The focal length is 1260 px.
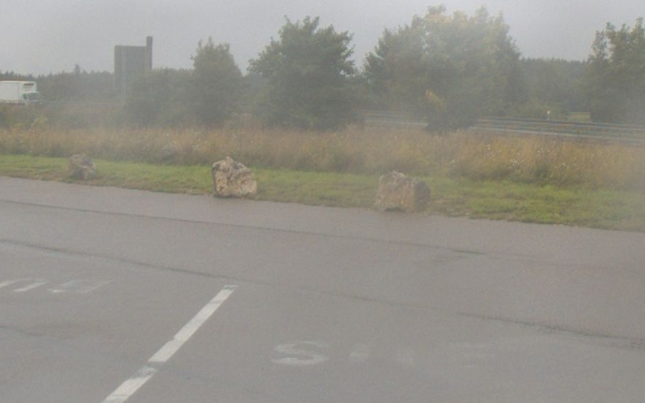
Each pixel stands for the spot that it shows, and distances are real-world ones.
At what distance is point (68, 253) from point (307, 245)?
9.61ft

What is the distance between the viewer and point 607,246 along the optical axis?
15293mm

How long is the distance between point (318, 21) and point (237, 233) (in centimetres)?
6123

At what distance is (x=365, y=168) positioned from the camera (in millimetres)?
25084

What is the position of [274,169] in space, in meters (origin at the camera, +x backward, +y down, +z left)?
(-26.83, -0.66, 1.01)

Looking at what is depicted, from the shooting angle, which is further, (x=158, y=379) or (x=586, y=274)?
(x=586, y=274)

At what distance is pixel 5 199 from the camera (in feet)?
78.4

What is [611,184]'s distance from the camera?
20638mm

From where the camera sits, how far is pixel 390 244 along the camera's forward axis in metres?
15.8

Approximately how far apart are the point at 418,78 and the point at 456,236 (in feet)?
134

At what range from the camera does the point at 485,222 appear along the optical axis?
17918mm

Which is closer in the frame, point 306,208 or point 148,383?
point 148,383

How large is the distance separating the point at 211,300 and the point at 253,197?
1155cm

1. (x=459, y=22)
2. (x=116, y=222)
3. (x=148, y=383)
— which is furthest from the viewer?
(x=459, y=22)

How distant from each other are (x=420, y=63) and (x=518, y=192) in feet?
119

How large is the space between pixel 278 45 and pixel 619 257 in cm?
6228

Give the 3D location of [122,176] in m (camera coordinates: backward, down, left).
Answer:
(-27.86, -0.52, 4.37)

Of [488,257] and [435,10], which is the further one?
[435,10]

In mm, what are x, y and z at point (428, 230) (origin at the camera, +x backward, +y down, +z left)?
(-17304, 382, -1460)

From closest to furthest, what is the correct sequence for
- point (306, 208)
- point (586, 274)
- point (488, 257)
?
1. point (586, 274)
2. point (488, 257)
3. point (306, 208)

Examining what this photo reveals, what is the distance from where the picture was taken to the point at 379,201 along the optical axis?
20573 millimetres

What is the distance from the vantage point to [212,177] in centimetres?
2624

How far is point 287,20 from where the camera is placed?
253 feet
